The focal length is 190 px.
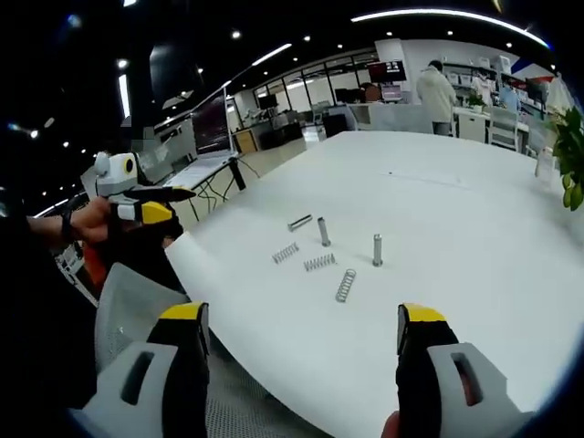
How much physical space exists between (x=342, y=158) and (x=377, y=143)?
230mm

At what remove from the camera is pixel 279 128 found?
15.786ft

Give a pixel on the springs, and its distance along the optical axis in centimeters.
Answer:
[319,263], 32.6 centimeters

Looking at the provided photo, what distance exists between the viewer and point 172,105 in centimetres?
392.6

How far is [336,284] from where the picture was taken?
28.2cm

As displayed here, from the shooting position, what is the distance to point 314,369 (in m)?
0.184

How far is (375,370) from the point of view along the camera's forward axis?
0.531 feet

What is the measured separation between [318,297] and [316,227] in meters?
0.172

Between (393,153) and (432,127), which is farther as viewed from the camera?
(432,127)

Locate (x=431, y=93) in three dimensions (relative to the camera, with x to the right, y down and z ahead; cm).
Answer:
(151.1, -148.6, 145.0)

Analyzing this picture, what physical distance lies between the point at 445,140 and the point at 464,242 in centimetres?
74.1

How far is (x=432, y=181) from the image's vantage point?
0.436m

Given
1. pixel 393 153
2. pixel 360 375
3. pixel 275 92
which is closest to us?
pixel 360 375

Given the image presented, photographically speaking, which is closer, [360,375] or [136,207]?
[360,375]

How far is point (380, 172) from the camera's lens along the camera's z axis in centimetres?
54.6

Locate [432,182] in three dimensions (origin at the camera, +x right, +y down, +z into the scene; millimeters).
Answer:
(364, -112, 432)

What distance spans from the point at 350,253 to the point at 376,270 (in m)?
0.059

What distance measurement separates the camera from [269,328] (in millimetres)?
247
